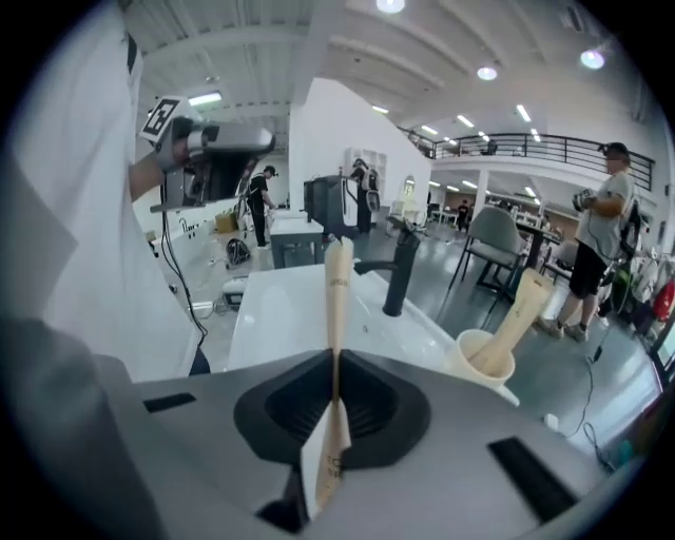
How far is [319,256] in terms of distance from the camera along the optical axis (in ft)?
4.244

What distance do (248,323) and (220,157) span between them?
0.317 metres

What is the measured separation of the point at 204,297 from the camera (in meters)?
1.550

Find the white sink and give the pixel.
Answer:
(280, 315)

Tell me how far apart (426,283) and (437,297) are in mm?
265

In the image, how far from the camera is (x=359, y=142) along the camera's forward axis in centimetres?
308.3

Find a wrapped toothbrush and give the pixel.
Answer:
[339,300]

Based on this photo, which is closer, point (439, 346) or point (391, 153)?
point (439, 346)

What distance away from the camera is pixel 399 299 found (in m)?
0.326

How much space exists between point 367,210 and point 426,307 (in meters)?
2.530

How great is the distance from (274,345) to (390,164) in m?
4.580

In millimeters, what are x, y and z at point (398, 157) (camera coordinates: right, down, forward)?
(1503, -3003, 3496)

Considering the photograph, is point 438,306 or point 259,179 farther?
point 259,179

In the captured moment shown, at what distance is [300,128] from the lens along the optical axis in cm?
214.7

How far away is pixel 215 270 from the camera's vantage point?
85.22 inches

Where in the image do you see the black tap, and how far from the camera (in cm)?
(399, 273), 30.1 cm

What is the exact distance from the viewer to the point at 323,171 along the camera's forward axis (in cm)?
308.0

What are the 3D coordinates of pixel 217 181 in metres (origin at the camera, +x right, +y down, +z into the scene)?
(-0.174, -0.128, 0.174)

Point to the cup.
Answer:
(480, 367)

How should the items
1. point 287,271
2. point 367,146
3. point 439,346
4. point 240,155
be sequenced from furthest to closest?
point 367,146 > point 287,271 > point 439,346 > point 240,155

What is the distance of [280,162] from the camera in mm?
4253
